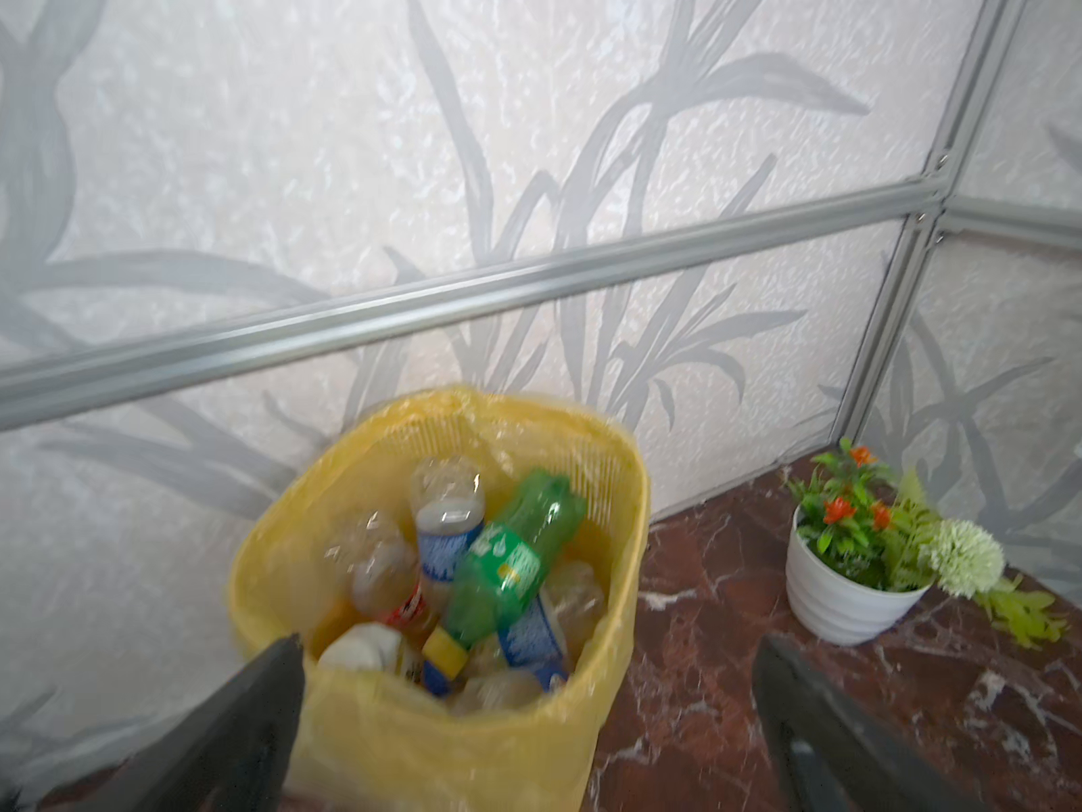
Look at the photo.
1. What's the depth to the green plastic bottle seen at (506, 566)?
0.338 m
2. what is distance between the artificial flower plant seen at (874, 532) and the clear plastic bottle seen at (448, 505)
0.426 m
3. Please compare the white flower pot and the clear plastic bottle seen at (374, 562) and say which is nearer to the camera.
the clear plastic bottle
